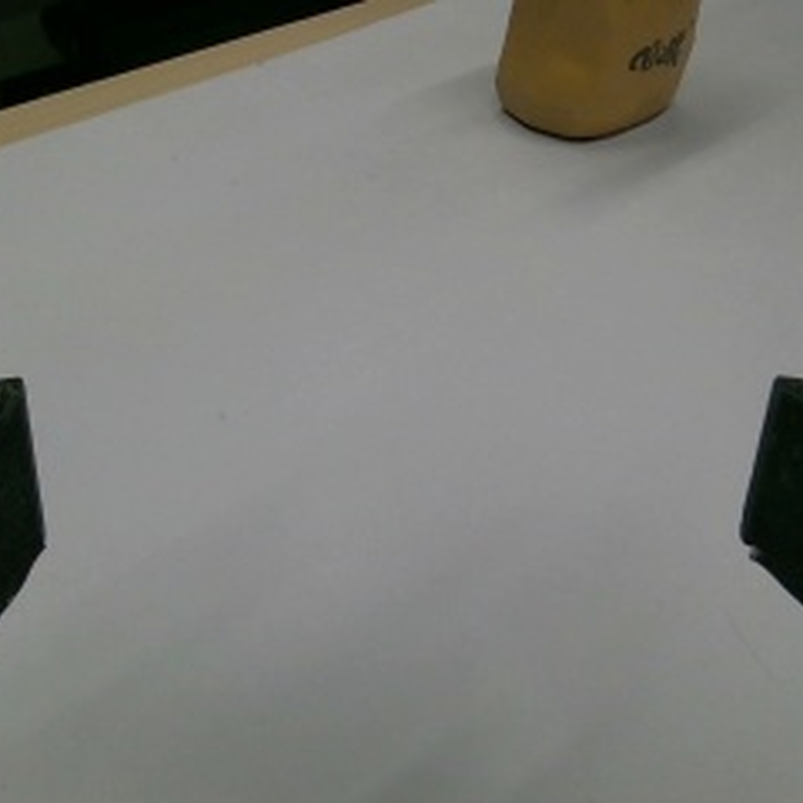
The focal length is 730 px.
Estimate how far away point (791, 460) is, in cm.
9.0
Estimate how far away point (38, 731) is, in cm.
15.0
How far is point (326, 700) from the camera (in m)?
0.15
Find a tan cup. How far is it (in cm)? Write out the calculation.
Location: (597, 65)
Edge pixels: (500, 70), (684, 70)
Size in pixels = 684 - 500 = 184 px
Real size ≈ 7.8 cm
Depth = focal length * real size / size in pixels = 730 * 7.8 / 184 = 30.9 cm
